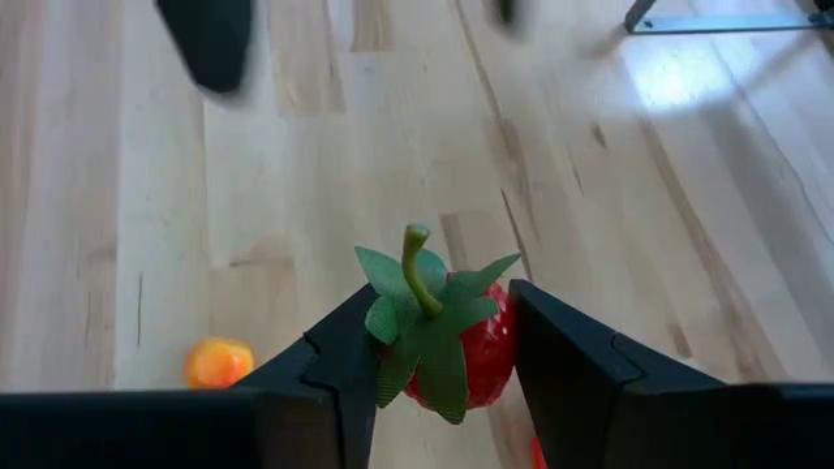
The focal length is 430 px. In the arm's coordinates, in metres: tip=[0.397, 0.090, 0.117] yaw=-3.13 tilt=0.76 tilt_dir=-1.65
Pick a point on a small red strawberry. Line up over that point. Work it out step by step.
Small red strawberry: at (441, 313)
Where the gripper would land: (455, 304)
Offset right in the image ≈ -0.006 m
Offset up in the image ≈ -0.007 m
Image right, in the arm's axes = (cos(yaw), sin(yaw)) = (cos(-3.13), sin(-3.13)) = (-1.000, -0.012)
Image up, in the arm's axes = (-sin(yaw), cos(yaw)) = (0.012, -1.000)
Move = offset right · image right + offset up · image up = -0.006 · (-1.000, -0.012) + (-0.007) · (0.012, -1.000) = (0.006, 0.007) m
New position = tip + move = (0.397, 0.090) + (0.006, 0.007) = (0.403, 0.097) m
Distance to move = √(0.006² + 0.007²) = 0.009 m
Already lined up (within 0.02 m)? 0.009 < 0.02, so yes
